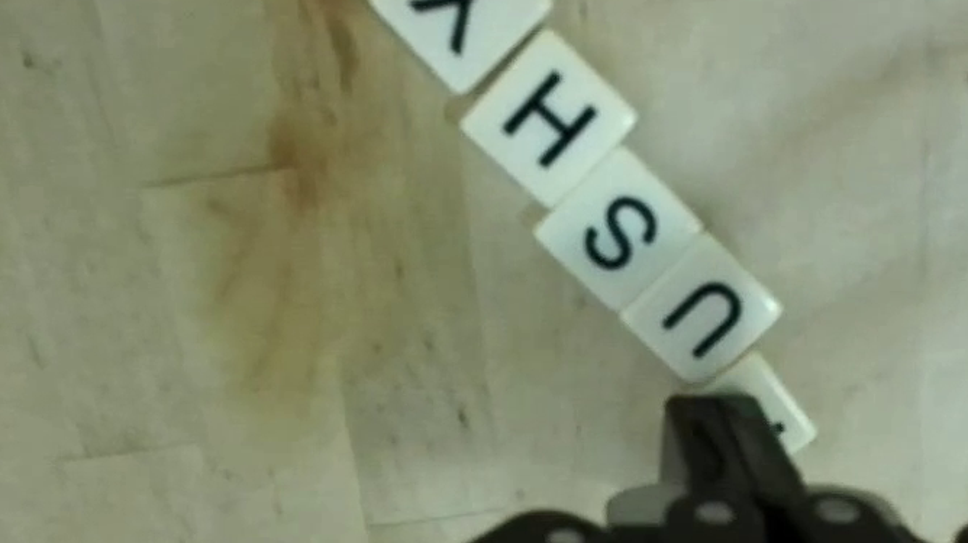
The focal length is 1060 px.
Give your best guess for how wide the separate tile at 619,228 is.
0.019 metres.
